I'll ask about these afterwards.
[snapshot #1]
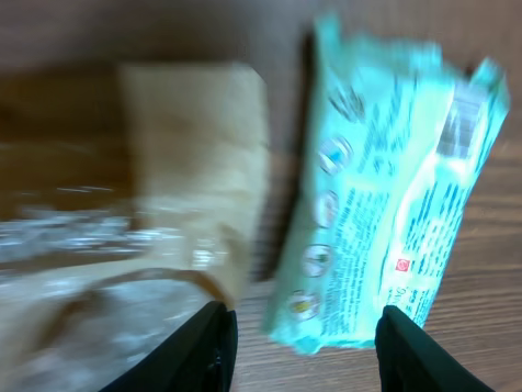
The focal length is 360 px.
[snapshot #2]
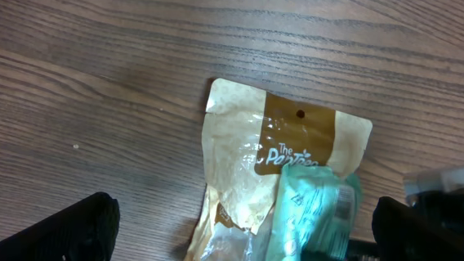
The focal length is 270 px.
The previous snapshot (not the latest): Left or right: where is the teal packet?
right
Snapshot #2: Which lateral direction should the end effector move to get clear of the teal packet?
left
